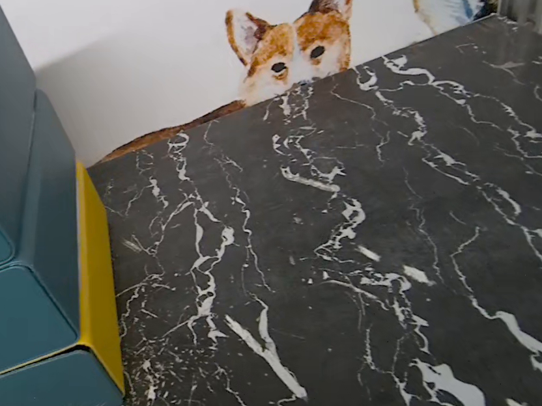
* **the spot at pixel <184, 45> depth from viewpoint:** 505 mm.
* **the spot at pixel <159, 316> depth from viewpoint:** 349 mm.
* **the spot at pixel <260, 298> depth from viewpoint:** 350 mm.
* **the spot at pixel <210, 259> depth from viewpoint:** 385 mm.
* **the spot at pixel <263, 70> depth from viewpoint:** 557 mm.
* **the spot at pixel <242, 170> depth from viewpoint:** 460 mm.
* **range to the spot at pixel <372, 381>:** 297 mm.
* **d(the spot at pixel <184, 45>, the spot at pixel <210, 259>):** 253 mm.
